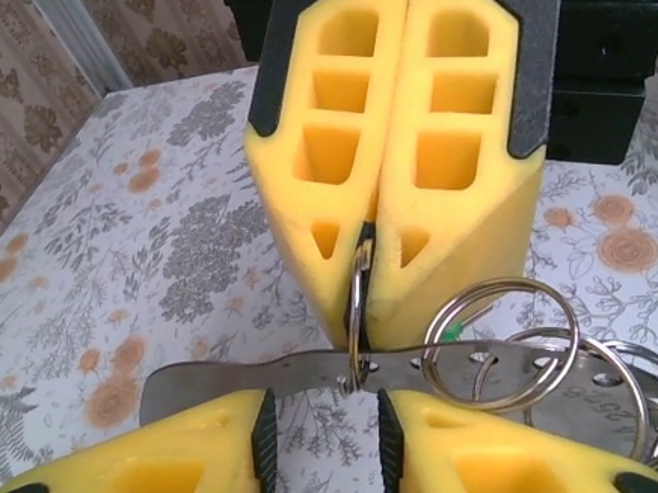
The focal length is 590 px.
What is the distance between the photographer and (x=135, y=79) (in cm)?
90.9

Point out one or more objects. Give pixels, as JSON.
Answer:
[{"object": "keys", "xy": [269, 377]}]

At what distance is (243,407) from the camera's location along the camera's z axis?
0.08 m

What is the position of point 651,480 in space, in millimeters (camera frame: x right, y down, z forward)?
(35, 25, 66)

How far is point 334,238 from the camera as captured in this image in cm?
9.6

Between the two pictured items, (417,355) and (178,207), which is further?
(178,207)

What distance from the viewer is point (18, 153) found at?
75.9 cm

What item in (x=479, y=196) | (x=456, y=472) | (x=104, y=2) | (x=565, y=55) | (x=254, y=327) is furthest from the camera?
(x=104, y=2)

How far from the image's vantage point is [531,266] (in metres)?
0.43

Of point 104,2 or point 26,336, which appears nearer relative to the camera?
point 26,336

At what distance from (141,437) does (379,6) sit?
0.08 meters

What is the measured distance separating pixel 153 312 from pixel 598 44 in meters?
0.46

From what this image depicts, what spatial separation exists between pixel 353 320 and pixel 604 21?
0.291ft

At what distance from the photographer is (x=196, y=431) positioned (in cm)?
7.8

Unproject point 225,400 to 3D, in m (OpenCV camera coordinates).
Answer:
(-0.015, 0.022, 0.087)

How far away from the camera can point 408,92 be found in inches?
3.83

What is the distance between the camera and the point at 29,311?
57.3 cm

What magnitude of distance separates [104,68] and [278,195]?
890 millimetres
